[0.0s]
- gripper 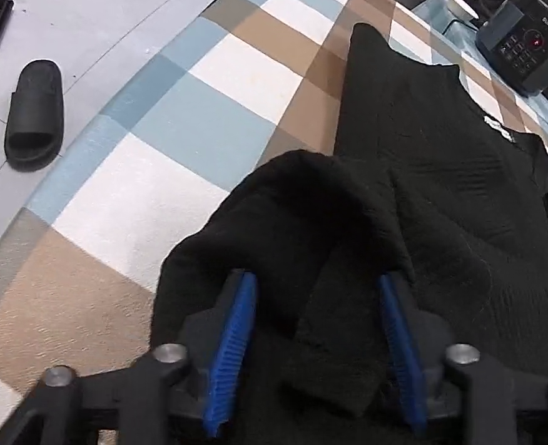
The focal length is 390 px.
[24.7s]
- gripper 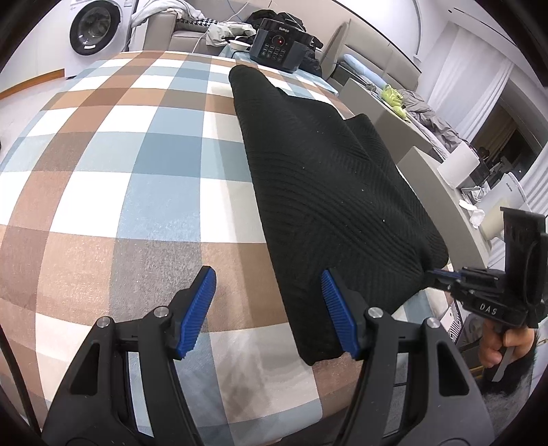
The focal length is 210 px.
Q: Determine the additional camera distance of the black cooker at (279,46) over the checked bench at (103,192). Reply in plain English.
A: The black cooker at (279,46) is 689 mm farther back.
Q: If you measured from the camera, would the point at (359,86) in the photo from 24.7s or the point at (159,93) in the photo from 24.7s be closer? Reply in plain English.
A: Looks like the point at (159,93) in the photo from 24.7s.
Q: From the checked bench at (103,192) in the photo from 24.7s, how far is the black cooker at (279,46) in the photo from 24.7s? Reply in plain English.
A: It comes to 1128 mm.
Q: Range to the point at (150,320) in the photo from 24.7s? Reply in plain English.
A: The camera is 70 mm from the point at (150,320) in the photo from 24.7s.
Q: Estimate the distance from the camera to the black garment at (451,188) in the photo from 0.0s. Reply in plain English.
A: It's about 289 mm away.
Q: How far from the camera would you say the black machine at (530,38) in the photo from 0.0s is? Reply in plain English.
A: Roughly 858 mm from the viewpoint.
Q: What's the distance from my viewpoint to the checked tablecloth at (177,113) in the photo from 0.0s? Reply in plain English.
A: Depth: 225 mm.
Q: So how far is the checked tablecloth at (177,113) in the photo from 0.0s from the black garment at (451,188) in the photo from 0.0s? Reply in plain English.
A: Estimated: 211 mm.
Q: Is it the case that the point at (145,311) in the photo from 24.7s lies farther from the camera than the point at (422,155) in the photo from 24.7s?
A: No
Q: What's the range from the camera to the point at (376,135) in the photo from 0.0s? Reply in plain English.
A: 282 mm or so.
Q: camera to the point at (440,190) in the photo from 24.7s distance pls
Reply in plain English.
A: It's roughly 405 mm from the lens.
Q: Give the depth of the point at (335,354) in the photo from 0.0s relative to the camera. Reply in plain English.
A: 137 mm or so.
